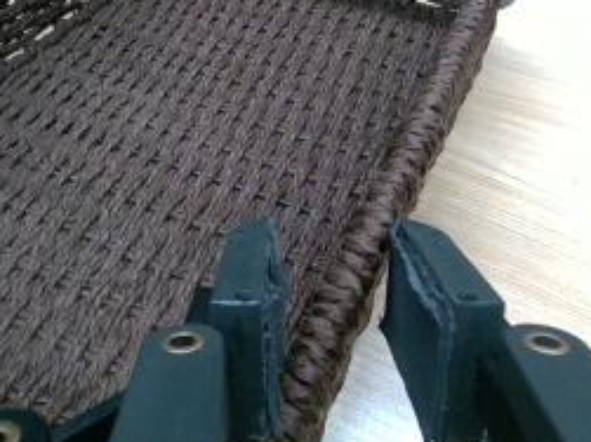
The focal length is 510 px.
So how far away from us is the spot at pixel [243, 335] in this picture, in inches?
About 3 inches.
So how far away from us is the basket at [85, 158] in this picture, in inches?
About 10 inches.
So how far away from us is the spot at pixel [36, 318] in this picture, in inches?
About 8 inches.
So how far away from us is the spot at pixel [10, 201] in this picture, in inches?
About 9 inches.
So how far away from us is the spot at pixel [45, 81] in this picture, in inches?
About 11 inches.
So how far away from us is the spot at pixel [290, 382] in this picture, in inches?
About 3 inches.
